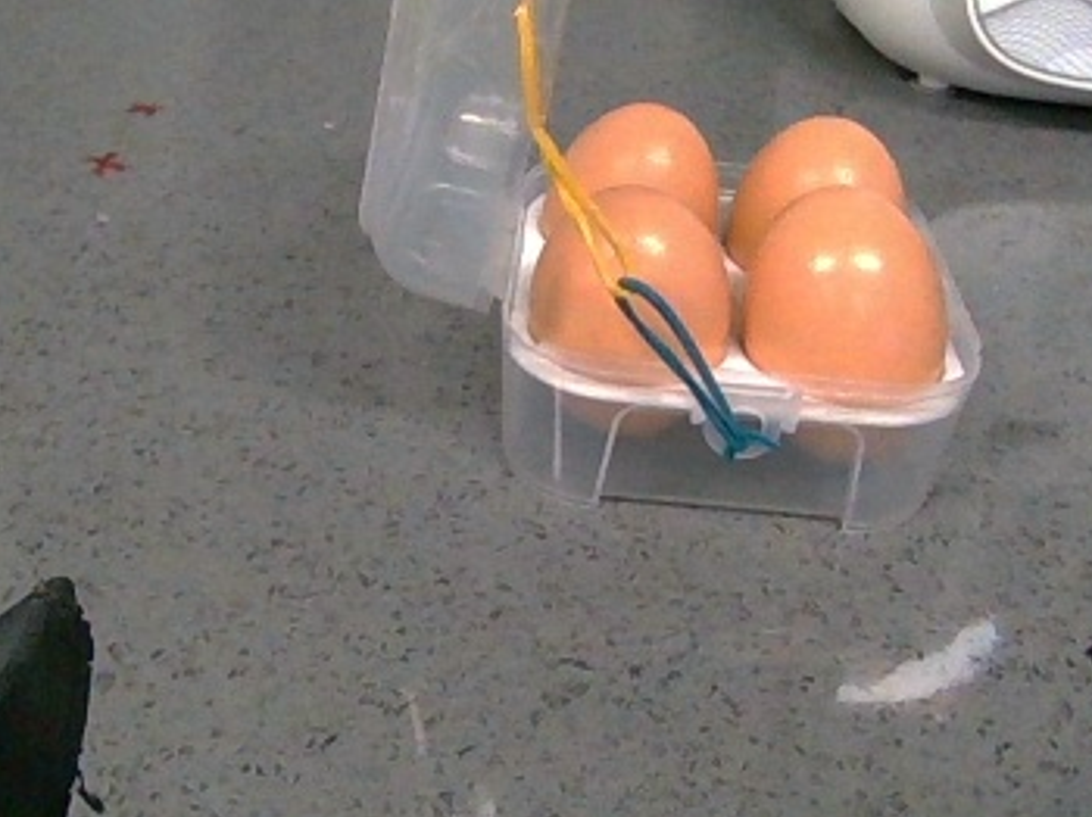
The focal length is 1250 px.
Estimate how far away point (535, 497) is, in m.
0.267
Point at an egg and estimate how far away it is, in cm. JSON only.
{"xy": [822, 151], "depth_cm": 28.5}
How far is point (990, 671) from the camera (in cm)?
23.1
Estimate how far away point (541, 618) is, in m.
0.237
